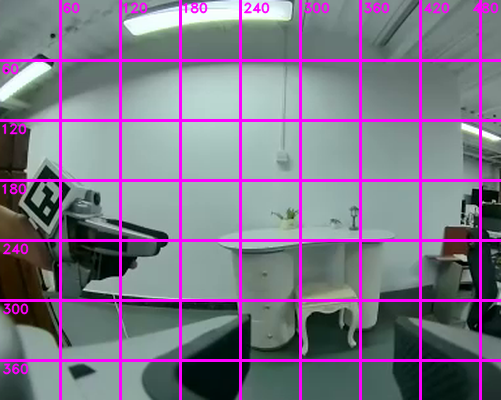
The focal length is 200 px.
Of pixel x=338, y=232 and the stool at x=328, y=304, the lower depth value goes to the stool at x=328, y=304.
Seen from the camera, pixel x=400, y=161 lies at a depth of 1.5 metres.
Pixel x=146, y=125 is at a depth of 1.8 metres.
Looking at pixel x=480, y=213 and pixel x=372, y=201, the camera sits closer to pixel x=372, y=201.
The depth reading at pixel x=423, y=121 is 1.4 metres.
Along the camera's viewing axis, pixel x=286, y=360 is 1.0 metres out.
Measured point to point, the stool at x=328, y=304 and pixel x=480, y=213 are 4.0 metres apart.
